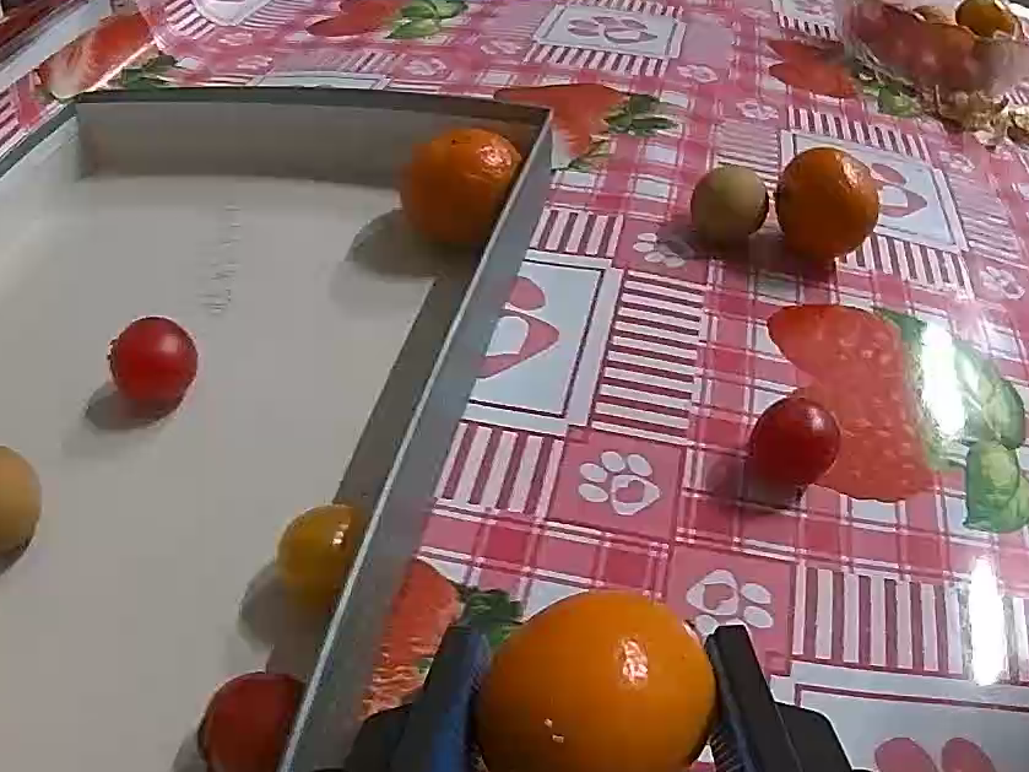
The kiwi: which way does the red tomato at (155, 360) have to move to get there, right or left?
right
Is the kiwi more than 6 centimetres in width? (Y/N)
N.
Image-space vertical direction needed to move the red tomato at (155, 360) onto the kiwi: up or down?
up
